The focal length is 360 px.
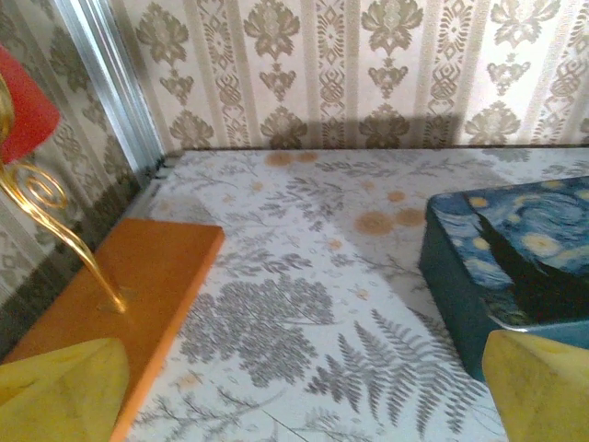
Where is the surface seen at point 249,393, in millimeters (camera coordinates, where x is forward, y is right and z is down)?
(264, -35, 127)

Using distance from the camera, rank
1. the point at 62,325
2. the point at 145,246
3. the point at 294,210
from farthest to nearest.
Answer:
the point at 294,210 > the point at 145,246 > the point at 62,325

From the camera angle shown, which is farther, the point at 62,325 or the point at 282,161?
the point at 282,161

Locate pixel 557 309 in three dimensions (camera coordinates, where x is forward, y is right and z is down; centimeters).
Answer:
(21.0, 15.4, 5.2)

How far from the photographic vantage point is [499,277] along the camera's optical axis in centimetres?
23.1

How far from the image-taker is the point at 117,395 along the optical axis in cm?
9.1

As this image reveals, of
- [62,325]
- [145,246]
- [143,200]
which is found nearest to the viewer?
[62,325]

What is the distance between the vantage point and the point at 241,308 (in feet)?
1.05

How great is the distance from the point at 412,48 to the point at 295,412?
408mm

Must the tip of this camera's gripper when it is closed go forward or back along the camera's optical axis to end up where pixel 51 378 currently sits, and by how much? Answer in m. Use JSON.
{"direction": "back", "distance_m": 0.023}

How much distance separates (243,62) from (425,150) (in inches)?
10.63

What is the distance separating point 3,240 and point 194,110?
0.28m

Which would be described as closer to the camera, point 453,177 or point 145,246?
point 145,246

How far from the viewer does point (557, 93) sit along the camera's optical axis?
437 mm

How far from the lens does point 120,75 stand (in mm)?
478

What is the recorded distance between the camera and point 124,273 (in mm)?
342

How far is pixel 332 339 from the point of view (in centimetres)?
29.1

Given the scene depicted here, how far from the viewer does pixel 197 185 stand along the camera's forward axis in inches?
18.69

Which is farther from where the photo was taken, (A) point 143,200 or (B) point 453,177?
(A) point 143,200

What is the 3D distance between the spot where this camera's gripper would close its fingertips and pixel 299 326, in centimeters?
21.6

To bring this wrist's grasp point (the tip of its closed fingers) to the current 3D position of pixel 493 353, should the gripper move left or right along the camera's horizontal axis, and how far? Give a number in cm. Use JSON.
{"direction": "right", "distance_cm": 4.7}

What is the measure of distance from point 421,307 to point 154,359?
0.22m

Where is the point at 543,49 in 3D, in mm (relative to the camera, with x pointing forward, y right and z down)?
(408, 282, -198)

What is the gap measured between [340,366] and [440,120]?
0.36 meters

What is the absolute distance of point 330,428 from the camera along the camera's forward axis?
9.50 inches

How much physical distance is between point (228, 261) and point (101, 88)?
0.31 meters

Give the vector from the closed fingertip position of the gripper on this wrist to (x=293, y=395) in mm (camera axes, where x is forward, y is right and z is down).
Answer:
(167, -5, 92)
